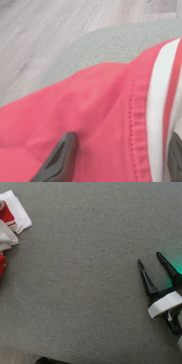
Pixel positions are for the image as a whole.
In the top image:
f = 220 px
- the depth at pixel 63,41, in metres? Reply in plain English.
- In camera coordinates, pixel 63,41 has a depth of 1.125 metres.
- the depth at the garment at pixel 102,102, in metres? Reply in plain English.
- In camera coordinates, the garment at pixel 102,102 has a depth of 0.104 metres.
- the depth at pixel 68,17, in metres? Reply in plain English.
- In camera coordinates, pixel 68,17 has a depth of 1.322 metres.
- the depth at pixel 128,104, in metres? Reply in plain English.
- In camera coordinates, pixel 128,104 has a depth of 0.092 metres.
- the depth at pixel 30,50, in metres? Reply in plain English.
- In camera coordinates, pixel 30,50 has a depth of 1.156 metres.
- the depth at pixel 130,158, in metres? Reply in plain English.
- In camera coordinates, pixel 130,158 has a depth of 0.082 metres.
